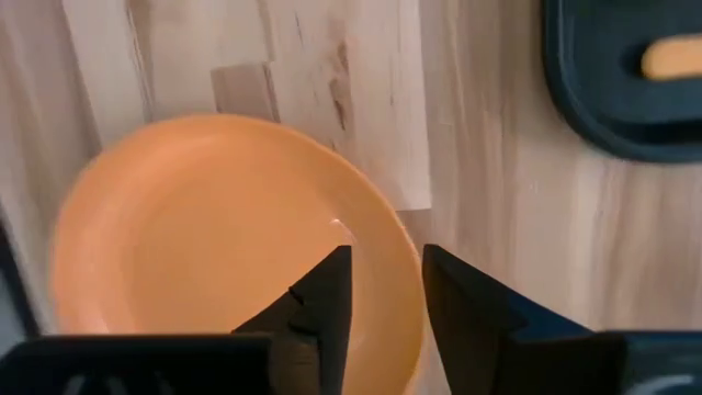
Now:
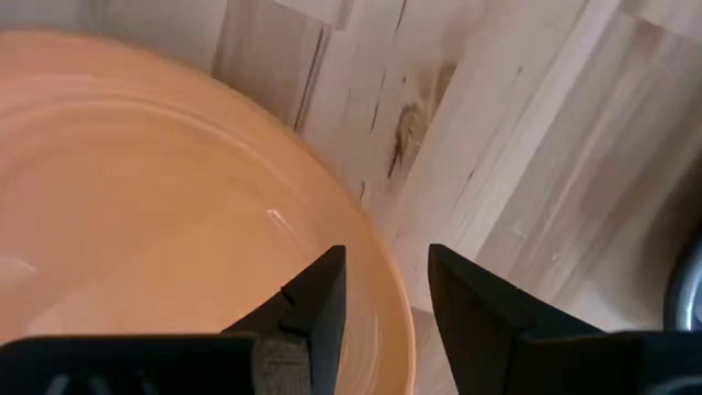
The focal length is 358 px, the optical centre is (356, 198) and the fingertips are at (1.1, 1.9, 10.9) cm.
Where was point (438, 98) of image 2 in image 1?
[345, 66]
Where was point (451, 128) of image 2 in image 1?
[363, 80]
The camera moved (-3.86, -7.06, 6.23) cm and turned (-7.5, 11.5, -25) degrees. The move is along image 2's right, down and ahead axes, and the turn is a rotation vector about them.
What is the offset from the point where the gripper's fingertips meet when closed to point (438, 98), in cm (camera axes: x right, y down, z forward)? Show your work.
In image 1: (345, 66)
Lens distortion: small
With the camera's turn undone = (345, 66) rotated by (7.5, -11.5, 25) degrees = (343, 2)
Parallax in y = 2 - 98 = -96 px
Pixels from centre = 2 - 198 = -196 px
Depth = (focal length · move down - pixels from centre · move ahead) / parallax = (358 · (-7.06) - (-196) · 6.23) / (-96) = (-2527.48 - (-1221.08)) / (-96) = -1306.4 / (-96) = 13.6 cm
Right of the camera = (x - centre x) · depth / focal length = (438 - 356) · 13.6 / 358 = 3.1 cm
Down from the camera = (y - centre y) · depth / focal length = (98 - 198) · 13.6 / 358 = -3.8 cm
Offset = (right, down, depth) - fingertips = (3.1, -3.8, 13.6) - (1.1, 1.9, 10.9) = (2.0, -5.7, 2.7) cm
Is that point where the fingertips would close? no
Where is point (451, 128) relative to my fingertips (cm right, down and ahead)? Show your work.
In image 1: (363, 80)
Lens distortion: small
With the camera's turn undone = (363, 80) rotated by (7.5, -11.5, 25) degrees = (354, 26)
Parallax in y = 26 - 128 = -102 px
Pixels from centre = 26 - 198 = -172 px
Depth = (focal length · move down - pixels from centre · move ahead) / parallax = (358 · (-7.06) - (-172) · 6.23) / (-102) = (-2527.48 - (-1071.56)) / (-102) = -1455.92 / (-102) = 14.3 cm
Right of the camera = (x - centre x) · depth / focal length = (451 - 356) · 14.3 / 358 = 3.8 cm
Down from the camera = (y - centre y) · depth / focal length = (128 - 198) · 14.3 / 358 = -2.8 cm
Offset = (right, down, depth) - fingertips = (3.8, -2.8, 14.3) - (1.1, 1.9, 10.9) = (2.7, -4.7, 3.4) cm
Is that point where the fingertips would close? no
